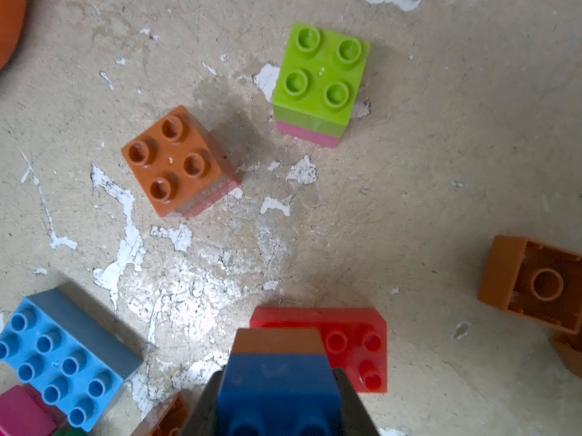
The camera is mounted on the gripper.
[request] Which of the orange brick at [177, 161] and the blue cube at [62, 354] is at the greater distance from the camera? Tell me briefly.
[reply] The blue cube is the farther one.
[request] What's the biggest dimension of the blue cube at [62, 354], in centimeters? Tell me briefly.
[reply] Best guess, 6.3 centimeters.
